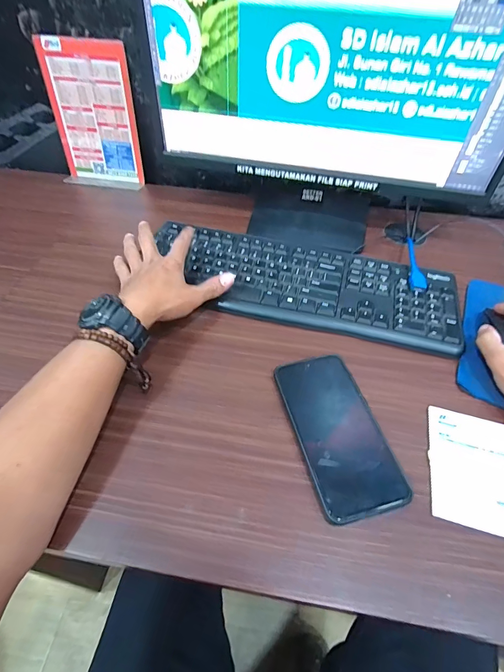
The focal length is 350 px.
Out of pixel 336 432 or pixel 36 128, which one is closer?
pixel 336 432

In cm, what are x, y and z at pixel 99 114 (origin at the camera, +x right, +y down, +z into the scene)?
(-26.8, -39.0, 61.0)

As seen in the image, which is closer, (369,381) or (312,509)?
(312,509)

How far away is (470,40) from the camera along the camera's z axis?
0.39 metres

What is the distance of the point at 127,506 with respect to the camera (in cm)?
29.7

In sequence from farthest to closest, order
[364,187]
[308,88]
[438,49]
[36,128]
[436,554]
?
1. [36,128]
2. [364,187]
3. [308,88]
4. [438,49]
5. [436,554]

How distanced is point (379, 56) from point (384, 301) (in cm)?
29.0

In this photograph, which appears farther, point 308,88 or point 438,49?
point 308,88

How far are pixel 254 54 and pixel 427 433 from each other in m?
0.49

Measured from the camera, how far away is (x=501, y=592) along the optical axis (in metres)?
0.27

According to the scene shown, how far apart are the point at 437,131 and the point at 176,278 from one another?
39.3 centimetres

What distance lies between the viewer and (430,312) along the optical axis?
0.43 meters

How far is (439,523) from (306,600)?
129 mm

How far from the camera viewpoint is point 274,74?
0.45 meters

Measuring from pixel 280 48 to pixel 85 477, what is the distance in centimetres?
53.0

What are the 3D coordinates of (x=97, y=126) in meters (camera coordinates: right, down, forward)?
(-0.277, -0.374, 0.620)

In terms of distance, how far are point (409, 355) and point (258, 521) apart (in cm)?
25.1

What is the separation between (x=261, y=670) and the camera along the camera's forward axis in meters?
0.78

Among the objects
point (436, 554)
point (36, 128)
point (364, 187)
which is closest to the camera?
point (436, 554)

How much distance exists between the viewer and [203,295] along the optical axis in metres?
0.41

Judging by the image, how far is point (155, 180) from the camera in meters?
0.70

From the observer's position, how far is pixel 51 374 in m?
0.29

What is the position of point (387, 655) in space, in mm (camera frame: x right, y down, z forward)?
(165, 389, 421)
